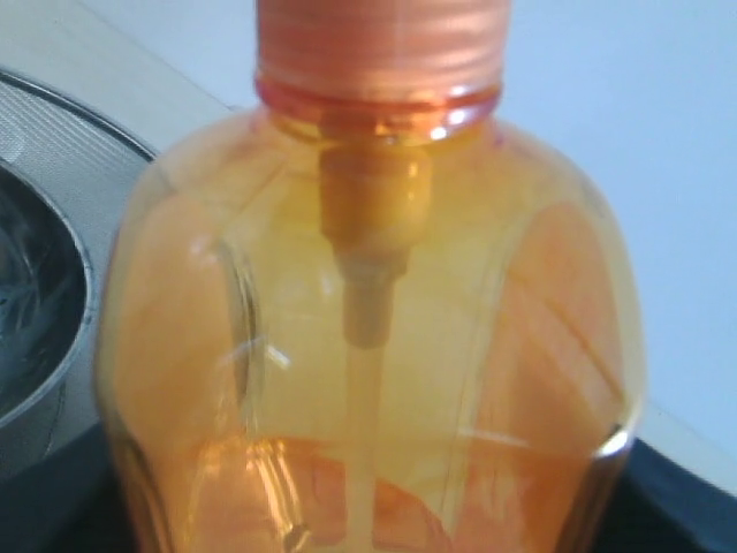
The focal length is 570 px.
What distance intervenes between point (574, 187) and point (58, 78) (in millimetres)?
401

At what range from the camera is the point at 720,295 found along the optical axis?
0.488 m

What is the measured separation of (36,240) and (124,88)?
0.265 metres

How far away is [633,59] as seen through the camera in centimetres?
42.3

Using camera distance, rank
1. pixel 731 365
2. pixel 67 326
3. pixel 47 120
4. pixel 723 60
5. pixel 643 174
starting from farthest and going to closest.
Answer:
pixel 731 365
pixel 643 174
pixel 723 60
pixel 47 120
pixel 67 326

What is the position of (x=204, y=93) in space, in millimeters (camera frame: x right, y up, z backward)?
(-146, 142, -510)

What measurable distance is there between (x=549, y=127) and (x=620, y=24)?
0.086 meters

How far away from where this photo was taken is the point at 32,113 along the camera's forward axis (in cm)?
25.4

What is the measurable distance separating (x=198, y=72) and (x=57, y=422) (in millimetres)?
372

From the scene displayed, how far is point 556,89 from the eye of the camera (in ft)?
1.464

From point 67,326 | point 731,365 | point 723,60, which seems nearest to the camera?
point 67,326

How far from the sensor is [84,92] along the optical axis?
1.331 feet

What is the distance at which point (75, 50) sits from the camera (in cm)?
44.3

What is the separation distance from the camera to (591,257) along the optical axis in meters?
0.482

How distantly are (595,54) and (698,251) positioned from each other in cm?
18.6

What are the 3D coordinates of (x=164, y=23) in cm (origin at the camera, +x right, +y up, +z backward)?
(-17.7, 19.9, -49.9)

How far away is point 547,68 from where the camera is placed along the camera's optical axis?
1.448ft

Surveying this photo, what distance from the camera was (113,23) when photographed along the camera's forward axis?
51.0cm

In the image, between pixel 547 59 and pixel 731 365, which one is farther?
pixel 731 365

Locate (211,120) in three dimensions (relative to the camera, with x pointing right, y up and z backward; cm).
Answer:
(-13.1, 11.1, -47.9)

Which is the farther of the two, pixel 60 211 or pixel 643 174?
pixel 643 174

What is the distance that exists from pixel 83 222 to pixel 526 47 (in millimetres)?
340
